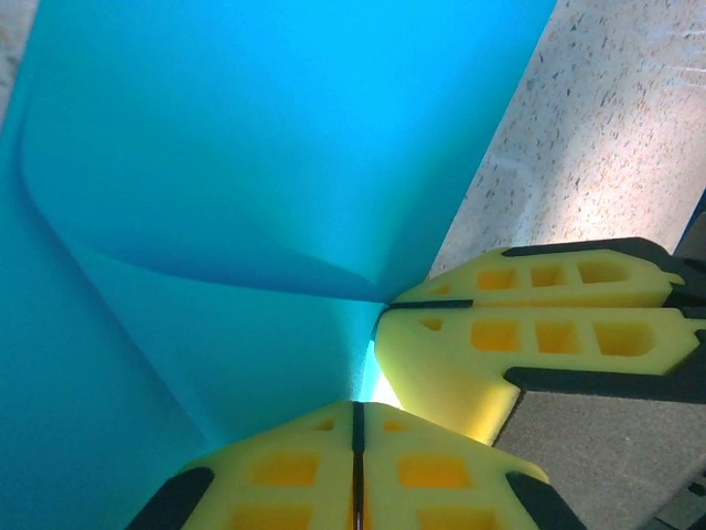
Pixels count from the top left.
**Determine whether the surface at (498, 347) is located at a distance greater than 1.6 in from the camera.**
Yes.

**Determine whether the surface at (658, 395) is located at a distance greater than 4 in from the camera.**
No.

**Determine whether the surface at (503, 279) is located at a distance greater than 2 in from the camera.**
Yes.

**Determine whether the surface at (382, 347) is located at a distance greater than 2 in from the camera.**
Yes.

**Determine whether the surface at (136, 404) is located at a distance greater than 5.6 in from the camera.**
No.

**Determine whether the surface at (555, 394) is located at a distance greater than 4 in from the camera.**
No.

